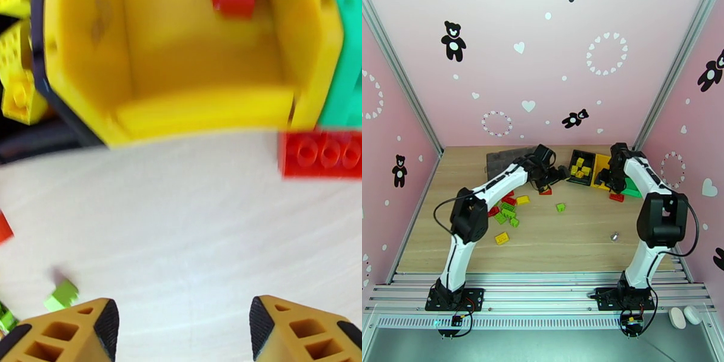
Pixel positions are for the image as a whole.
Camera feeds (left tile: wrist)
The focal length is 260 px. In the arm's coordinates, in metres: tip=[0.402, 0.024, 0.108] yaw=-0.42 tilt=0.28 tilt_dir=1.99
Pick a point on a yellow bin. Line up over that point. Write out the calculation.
Yellow bin: at (202, 111)
Where the gripper would land: (211, 212)
Error right in the image ≈ -0.002 m
Error up in the image ≈ 0.071 m
Image right, in the arm's axes = (cos(yaw), sin(yaw)) = (cos(-0.42), sin(-0.42)) = (0.913, -0.408)
Image up, in the arm's axes = (-sin(yaw), cos(yaw)) = (0.408, 0.913)
Move = error right × image right + error up × image up = -0.002 × (0.913, -0.408) + 0.071 × (0.408, 0.913) = (0.027, 0.066) m
Goal = tip + move = (0.402, 0.024) + (0.027, 0.066) = (0.429, 0.090) m
Distance to move = √(0.027² + 0.066²) = 0.071 m
Lined up before moving (within 0.02 m)? 0.071 ≥ 0.02, so no
